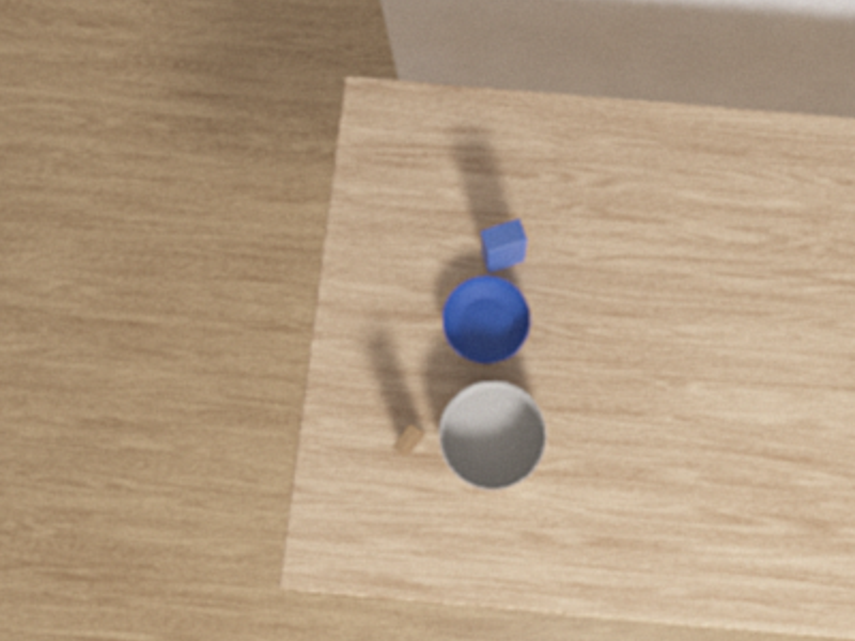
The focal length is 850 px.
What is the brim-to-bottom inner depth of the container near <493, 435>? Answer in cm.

4.8

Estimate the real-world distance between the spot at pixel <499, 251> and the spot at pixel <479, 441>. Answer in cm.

20.8

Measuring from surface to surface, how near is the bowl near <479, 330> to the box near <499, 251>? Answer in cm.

0.9

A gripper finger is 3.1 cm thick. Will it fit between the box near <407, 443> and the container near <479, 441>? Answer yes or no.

No.

